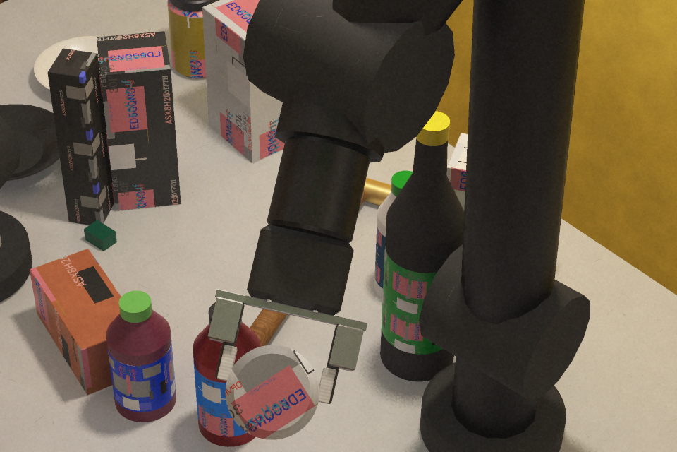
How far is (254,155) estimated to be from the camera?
1.74m

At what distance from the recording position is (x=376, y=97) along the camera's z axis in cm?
103.1

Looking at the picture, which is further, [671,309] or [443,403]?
[671,309]

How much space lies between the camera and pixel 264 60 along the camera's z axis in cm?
107.2

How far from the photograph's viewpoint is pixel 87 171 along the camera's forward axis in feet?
5.27

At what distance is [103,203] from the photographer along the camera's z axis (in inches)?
64.96

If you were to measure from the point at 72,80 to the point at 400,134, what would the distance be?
55.6 cm

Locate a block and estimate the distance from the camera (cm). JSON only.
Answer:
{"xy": [100, 235], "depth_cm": 162.4}

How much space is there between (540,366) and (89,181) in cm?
57.8

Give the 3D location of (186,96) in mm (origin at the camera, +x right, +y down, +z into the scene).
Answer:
(-191, -162, 1846)

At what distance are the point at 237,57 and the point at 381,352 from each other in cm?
39.2

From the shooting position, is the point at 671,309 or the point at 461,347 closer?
the point at 461,347

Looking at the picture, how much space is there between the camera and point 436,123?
131.5 centimetres

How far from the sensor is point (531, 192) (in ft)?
3.86

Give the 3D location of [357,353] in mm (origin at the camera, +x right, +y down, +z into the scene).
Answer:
(13, 91, 1047)

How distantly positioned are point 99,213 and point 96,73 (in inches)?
6.73

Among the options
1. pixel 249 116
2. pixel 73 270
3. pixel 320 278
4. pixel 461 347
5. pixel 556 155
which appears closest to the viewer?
pixel 320 278

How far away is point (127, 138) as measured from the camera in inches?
63.55
